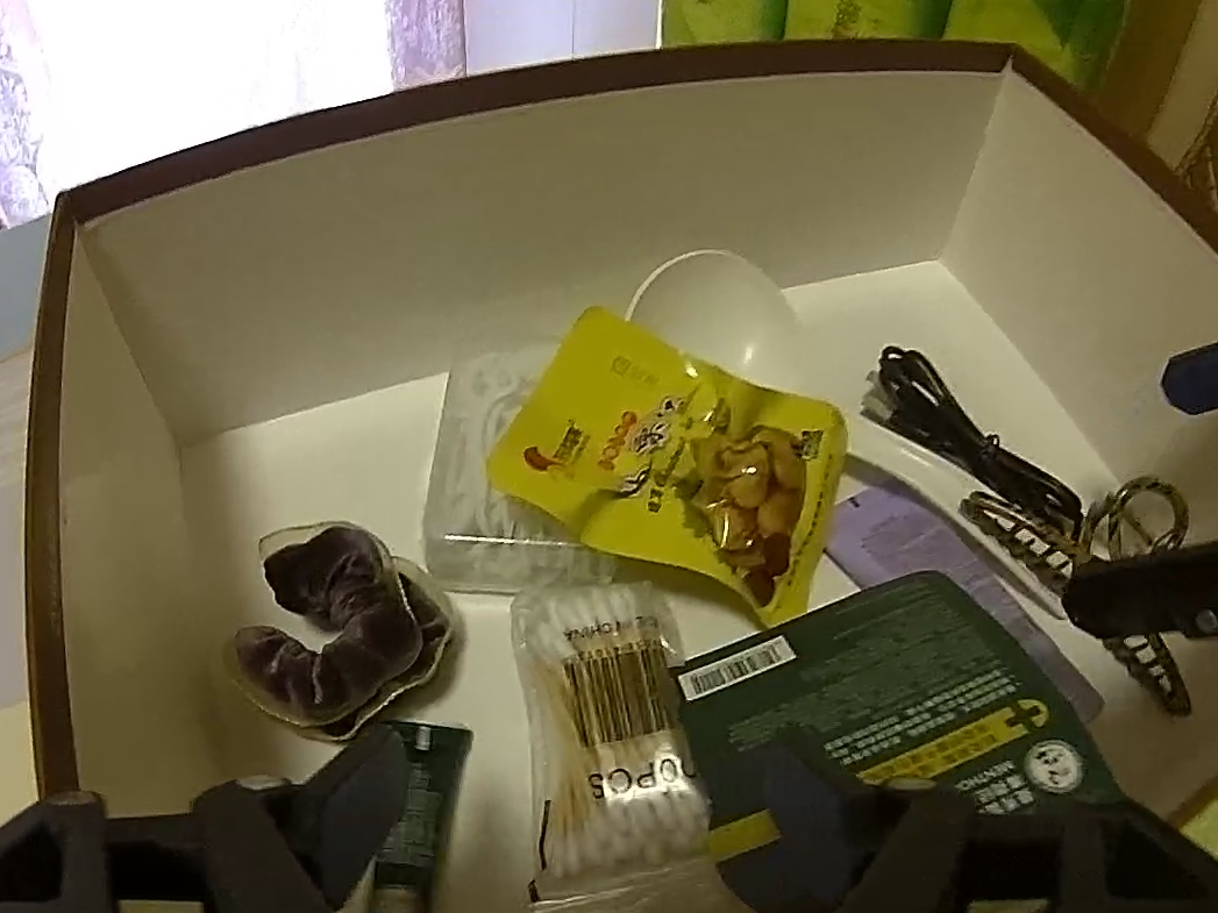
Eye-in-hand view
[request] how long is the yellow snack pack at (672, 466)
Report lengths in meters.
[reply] The real-world length of the yellow snack pack at (672, 466) comes to approximately 0.102 meters.
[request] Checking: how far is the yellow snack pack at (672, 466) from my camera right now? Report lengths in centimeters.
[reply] From the lens, the yellow snack pack at (672, 466) is about 24.9 centimeters away.
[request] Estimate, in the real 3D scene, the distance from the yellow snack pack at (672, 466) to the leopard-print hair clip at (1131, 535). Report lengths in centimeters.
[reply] The leopard-print hair clip at (1131, 535) lies at a distance from the yellow snack pack at (672, 466) of about 16.7 centimeters.
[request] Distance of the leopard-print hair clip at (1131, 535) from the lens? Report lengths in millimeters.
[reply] Measured from the camera, the leopard-print hair clip at (1131, 535) is 260 millimeters away.
